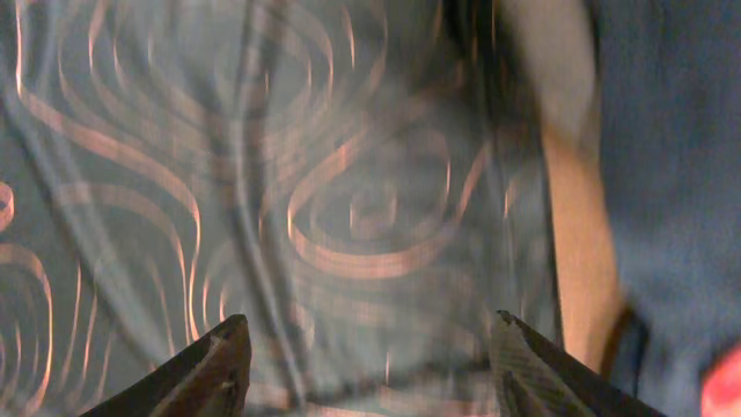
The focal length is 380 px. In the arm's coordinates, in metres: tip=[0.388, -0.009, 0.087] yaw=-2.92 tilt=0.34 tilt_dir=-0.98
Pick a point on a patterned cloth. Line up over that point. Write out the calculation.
Patterned cloth: at (346, 174)
Where the gripper would land: (392, 255)
Offset right in the image ≈ -0.023 m
Offset up in the image ≈ 0.041 m
Image right, in the arm's axes = (cos(yaw), sin(yaw)) = (cos(-2.92), sin(-2.92)) = (-0.976, -0.220)
Image up, in the arm's axes = (-sin(yaw), cos(yaw)) = (0.220, -0.976)
Move = offset right · image right + offset up · image up = -0.023 · (-0.976, -0.220) + 0.041 · (0.220, -0.976) = (0.031, -0.035) m
Goal = tip + move = (0.388, -0.009) + (0.031, -0.035) = (0.419, -0.044) m
Length of the move = √(0.031² + (-0.035)²) = 0.047 m
Lined up to begin with (within 0.02 m)? 0.047 ≥ 0.02, so no
